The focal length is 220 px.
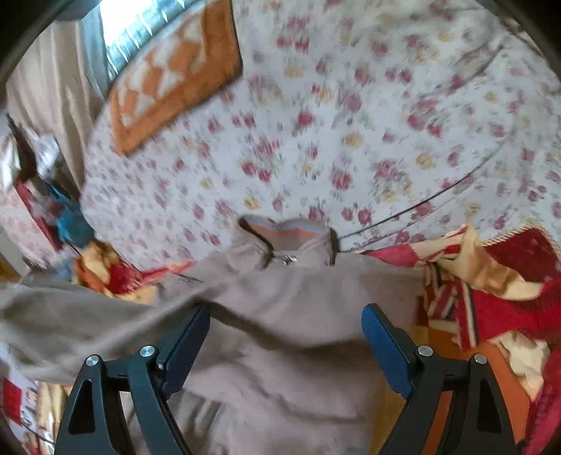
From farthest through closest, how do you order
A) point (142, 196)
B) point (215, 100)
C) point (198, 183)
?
point (142, 196) → point (198, 183) → point (215, 100)

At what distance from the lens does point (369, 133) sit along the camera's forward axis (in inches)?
9.84

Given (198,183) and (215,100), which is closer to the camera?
(215,100)

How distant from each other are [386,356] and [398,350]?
0.034ft

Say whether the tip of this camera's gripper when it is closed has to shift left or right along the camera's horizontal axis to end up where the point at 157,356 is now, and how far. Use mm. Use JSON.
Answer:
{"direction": "left", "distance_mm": 48}

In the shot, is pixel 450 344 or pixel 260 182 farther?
pixel 260 182

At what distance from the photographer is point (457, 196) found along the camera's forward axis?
218 millimetres

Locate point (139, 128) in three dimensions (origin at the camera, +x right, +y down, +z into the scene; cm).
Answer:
(-32.0, -26.5, 35.4)

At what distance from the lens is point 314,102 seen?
0.265 meters

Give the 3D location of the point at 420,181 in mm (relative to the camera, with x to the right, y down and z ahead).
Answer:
(181, -86, 234)

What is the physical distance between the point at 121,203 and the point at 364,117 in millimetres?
670

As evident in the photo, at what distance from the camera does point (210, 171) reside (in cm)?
35.5

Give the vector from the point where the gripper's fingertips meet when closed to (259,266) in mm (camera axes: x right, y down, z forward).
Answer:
(-36, -6, 205)

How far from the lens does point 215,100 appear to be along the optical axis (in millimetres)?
298

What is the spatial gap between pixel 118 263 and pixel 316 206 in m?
0.669

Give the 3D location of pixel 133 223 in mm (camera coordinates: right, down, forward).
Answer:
(-422, -66, 507)

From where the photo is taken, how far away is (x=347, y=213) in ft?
0.946

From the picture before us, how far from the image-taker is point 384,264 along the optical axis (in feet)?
0.820

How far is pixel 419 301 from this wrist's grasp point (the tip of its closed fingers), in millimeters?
186

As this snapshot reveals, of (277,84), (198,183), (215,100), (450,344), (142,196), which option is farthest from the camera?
(142,196)

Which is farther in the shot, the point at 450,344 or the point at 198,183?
the point at 198,183

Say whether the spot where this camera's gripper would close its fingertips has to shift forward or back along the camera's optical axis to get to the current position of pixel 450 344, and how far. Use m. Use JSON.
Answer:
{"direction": "forward", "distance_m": 0.030}

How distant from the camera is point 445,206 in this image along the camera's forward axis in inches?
9.10

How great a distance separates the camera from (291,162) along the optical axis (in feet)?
0.989

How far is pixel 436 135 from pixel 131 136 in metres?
0.598

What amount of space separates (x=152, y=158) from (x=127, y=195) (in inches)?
7.47

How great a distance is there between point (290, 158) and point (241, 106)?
0.125 meters
